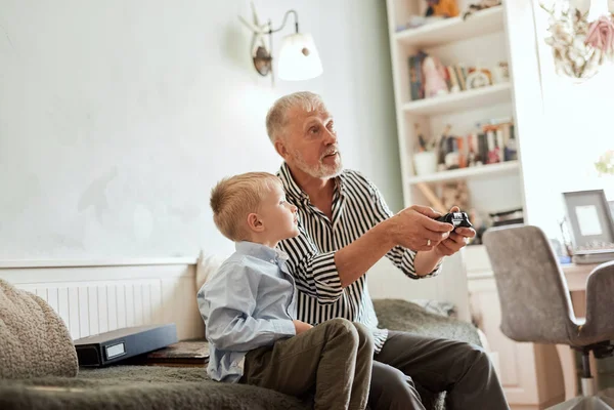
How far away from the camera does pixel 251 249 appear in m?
1.41

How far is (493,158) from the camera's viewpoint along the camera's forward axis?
12.0ft

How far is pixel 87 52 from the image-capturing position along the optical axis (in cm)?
212

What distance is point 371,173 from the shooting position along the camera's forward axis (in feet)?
12.1

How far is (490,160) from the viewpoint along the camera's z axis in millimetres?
3672

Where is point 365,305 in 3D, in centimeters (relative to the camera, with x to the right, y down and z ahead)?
(16, 28, 178)

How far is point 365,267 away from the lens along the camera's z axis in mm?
1506

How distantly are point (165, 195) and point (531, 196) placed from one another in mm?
2019

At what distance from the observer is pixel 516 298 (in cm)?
268

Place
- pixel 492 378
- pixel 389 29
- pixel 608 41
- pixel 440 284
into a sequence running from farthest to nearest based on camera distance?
pixel 389 29 → pixel 608 41 → pixel 440 284 → pixel 492 378

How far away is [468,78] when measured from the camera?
3781mm

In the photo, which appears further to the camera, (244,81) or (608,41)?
(608,41)

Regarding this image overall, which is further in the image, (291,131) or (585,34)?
(585,34)

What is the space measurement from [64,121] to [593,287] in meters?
1.95

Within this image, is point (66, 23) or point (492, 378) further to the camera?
point (66, 23)

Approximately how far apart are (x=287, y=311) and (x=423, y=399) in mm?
489

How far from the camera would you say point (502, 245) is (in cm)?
270

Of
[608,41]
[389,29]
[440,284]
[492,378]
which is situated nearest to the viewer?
[492,378]

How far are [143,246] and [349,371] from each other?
4.05ft

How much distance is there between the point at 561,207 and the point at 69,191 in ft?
8.60

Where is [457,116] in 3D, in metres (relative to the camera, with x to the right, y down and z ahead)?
(0.92, -0.54, 3.98)

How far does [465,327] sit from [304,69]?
1319mm

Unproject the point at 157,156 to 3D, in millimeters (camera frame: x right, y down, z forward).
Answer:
(-542, -176, 2352)
